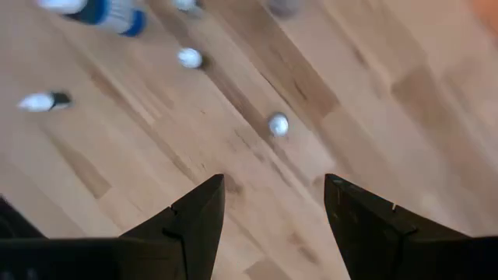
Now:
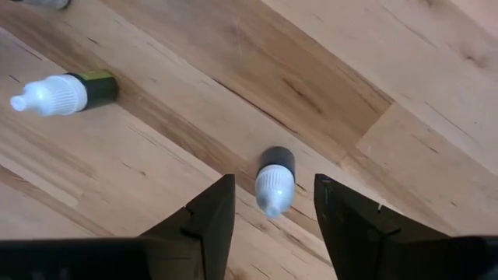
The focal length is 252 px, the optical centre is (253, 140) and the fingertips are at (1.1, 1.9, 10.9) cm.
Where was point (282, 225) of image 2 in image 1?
[272, 157]
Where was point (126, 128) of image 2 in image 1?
[204, 86]
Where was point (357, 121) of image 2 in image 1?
[323, 110]
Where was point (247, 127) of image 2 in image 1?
[267, 98]
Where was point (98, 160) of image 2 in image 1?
[179, 99]
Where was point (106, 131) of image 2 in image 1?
[191, 84]
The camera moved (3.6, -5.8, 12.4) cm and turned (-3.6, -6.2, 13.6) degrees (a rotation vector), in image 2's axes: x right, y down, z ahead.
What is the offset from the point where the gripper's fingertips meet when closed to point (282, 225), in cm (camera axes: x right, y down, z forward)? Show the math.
Same point in image 1: (272, 157)
Lens distortion: small
Corrected for the turn = (272, 157) rotated by (3.6, 6.2, -13.6) degrees = (301, 133)
Parallax in y = 133 - 225 = -92 px
Pixels from centre = 133 - 140 = -7 px
Depth = (focal length * move down - pixels from centre * move ahead) / parallax = (252 * (-5.8) - (-7) * 12.4) / (-92) = (-1461.6 - (-86.8)) / (-92) = -1374.8 / (-92) = 14.9 cm
Right of the camera = (x - centre x) * depth / focal length = (282 - 253) * 14.9 / 252 = 1.7 cm
Down from the camera = (y - centre y) * depth / focal length = (225 - 140) * 14.9 / 252 = 5.0 cm
Offset = (right, down, depth) - fingertips = (1.7, 5.0, 14.9) - (1.1, 1.9, 10.9) = (0.6, 3.1, 4.0) cm
Between the fingers? no
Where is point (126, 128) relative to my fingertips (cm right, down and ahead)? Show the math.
Same point in image 1: (204, 86)
Lens distortion: small
Corrected for the turn = (204, 86) rotated by (3.6, 6.2, -13.6) degrees = (218, 80)
Parallax in x = 218 - 126 = 92 px
Pixels from centre = 218 - 253 = -35 px
Depth = (focal length * move right - pixels from centre * move ahead) / parallax = (252 * 3.6 - (-35) * 12.4) / 92 = (907.2 - (-434)) / 92 = 1341.2 / 92 = 14.6 cm
Right of the camera = (x - centre x) * depth / focal length = (126 - 253) * 14.6 / 252 = -7.4 cm
Down from the camera = (y - centre y) * depth / focal length = (128 - 140) * 14.6 / 252 = -0.7 cm
Offset = (right, down, depth) - fingertips = (-7.4, -0.7, 14.6) - (1.1, 1.9, 10.9) = (-8.5, -2.6, 3.7) cm
Between the fingers? no
